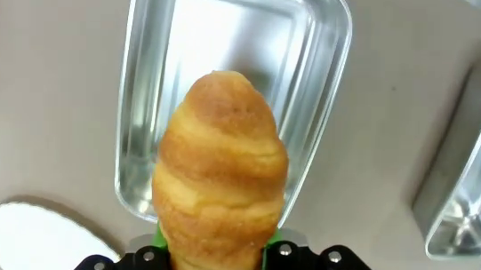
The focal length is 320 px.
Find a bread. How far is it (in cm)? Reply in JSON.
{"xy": [220, 170], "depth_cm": 9.7}
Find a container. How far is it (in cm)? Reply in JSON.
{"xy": [204, 16], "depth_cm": 21.9}
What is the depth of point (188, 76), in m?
0.240
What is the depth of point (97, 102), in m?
0.262
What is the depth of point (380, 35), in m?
0.209
